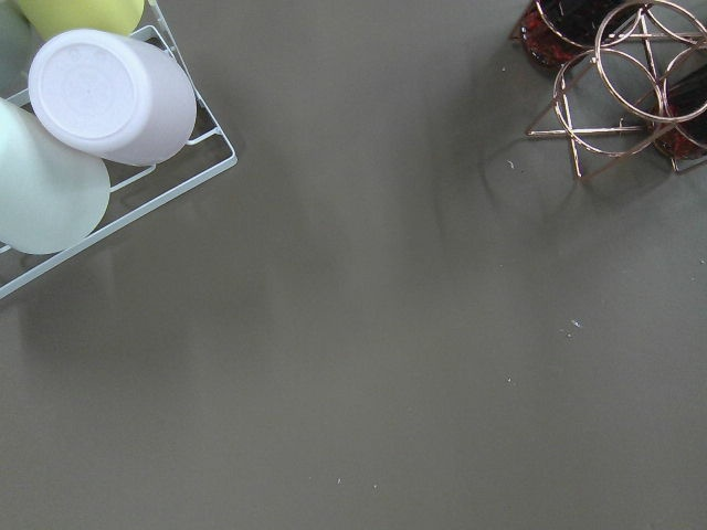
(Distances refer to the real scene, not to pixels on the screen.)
### The spot at pixel column 673, row 362 to the spot at pixel column 82, row 91, how far?
Around 45.6 cm

### The spot at pixel column 408, row 324 to the spot at pixel column 266, row 294, how far?
Around 11.3 cm

### The spot at pixel column 363, row 120 to the spot at pixel column 227, row 118, how far?
Around 11.2 cm

